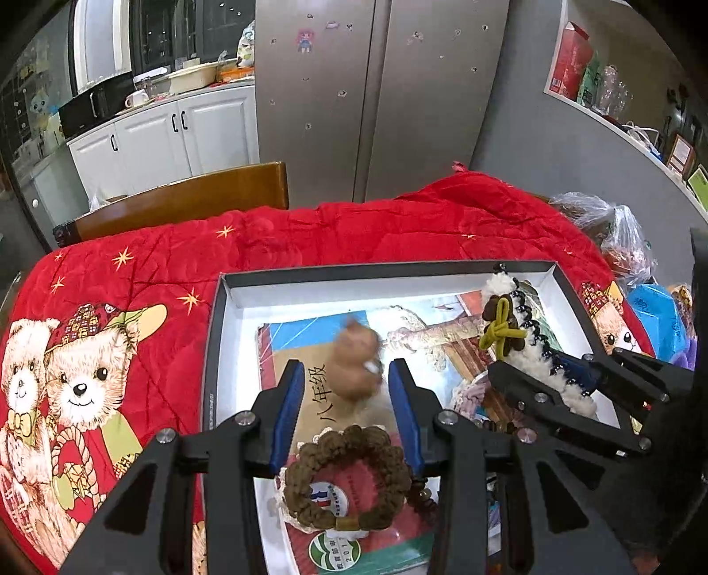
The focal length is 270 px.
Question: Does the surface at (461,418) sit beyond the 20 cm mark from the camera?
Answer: No.

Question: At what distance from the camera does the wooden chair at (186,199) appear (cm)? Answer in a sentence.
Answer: Along the camera's viewing axis, the wooden chair at (186,199) is 33.5 cm out.

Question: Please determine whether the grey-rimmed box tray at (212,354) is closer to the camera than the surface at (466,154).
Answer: Yes.

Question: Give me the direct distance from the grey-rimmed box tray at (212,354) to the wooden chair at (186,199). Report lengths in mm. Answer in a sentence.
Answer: The Euclidean distance from the grey-rimmed box tray at (212,354) to the wooden chair at (186,199) measures 304 mm.

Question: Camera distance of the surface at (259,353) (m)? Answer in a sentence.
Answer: The range from the camera to the surface at (259,353) is 0.177 m.

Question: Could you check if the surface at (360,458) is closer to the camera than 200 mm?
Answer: Yes.

